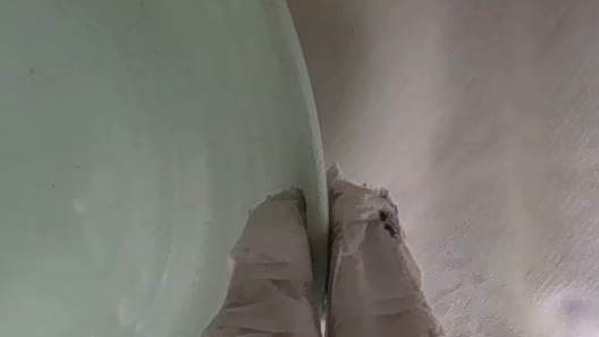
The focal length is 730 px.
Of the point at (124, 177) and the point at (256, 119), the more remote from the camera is the point at (124, 177).
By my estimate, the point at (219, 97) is 0.14 m from the camera.
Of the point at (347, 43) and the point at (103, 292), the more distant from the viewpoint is the point at (103, 292).
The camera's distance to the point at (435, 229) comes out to 0.16 m.
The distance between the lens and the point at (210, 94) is 0.14 m.
